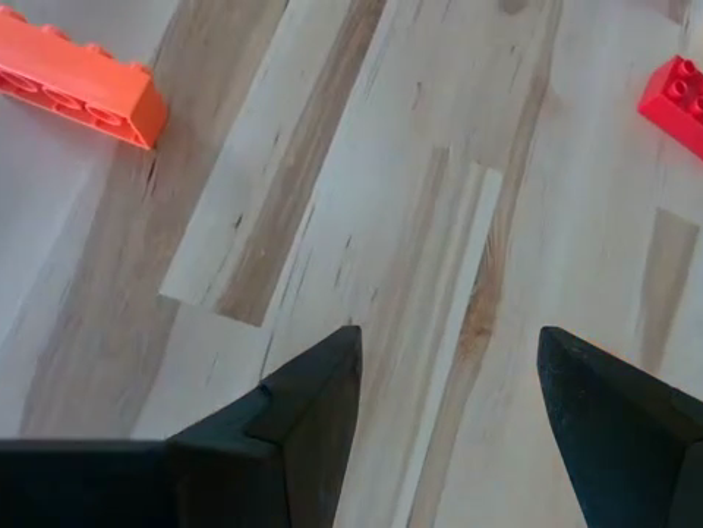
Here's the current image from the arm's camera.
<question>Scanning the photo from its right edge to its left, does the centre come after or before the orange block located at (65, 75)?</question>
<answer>Before.</answer>
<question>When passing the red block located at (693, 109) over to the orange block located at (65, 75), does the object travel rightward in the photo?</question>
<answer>No.</answer>
